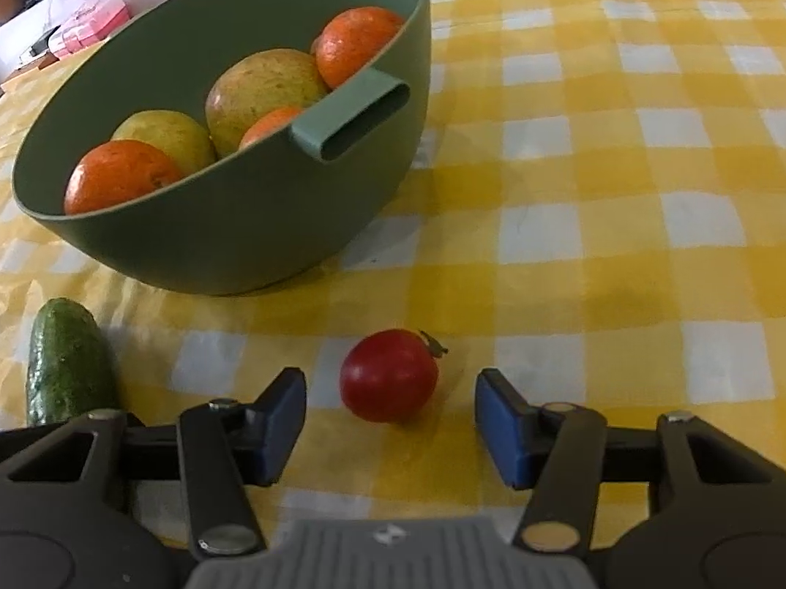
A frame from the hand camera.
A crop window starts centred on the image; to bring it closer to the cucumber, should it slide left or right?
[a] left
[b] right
a
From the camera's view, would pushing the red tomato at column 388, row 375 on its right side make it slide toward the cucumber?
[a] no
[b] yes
b
